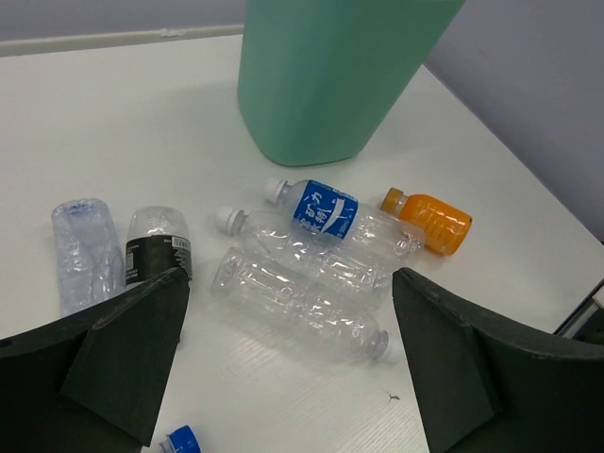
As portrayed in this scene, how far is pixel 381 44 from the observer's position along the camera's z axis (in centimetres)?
36.9

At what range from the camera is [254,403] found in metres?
0.359

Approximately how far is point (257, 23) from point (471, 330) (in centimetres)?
43.6

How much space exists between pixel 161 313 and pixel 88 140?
42.4 cm

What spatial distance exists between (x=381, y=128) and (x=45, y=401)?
636 millimetres

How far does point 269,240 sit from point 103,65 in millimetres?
362

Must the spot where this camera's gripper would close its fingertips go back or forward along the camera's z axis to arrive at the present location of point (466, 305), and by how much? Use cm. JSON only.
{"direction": "back", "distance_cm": 5.1}

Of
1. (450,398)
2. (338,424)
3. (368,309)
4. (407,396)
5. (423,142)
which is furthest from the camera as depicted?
(423,142)

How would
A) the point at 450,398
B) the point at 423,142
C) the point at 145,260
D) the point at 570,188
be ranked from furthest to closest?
the point at 570,188 > the point at 423,142 > the point at 145,260 > the point at 450,398

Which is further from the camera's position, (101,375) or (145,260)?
(145,260)

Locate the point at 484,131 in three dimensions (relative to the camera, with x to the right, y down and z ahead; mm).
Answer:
(359, -200, 731)

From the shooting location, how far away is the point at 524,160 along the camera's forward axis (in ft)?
2.511

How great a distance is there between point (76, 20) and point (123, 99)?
6.37 inches

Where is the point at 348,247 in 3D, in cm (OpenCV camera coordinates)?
(5.4, 2.0, 45.8)

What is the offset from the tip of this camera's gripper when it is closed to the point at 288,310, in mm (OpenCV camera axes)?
(-12, 67, 245)

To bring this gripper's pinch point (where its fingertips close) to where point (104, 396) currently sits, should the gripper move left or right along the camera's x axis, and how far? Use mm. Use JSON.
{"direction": "left", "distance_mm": 42}

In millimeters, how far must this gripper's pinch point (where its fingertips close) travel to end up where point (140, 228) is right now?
248

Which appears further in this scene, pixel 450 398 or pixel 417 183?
pixel 417 183

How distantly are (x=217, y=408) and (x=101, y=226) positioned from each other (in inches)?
8.33

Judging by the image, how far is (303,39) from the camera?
1.199 feet

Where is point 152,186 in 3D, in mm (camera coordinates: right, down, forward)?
(-186, -55, 449)

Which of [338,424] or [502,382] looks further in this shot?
[338,424]

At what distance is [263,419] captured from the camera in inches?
13.94

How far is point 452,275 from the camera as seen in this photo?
1.698 feet

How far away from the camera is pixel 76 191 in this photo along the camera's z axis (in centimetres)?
41.6

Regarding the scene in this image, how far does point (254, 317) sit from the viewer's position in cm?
40.3

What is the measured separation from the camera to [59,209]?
355 millimetres
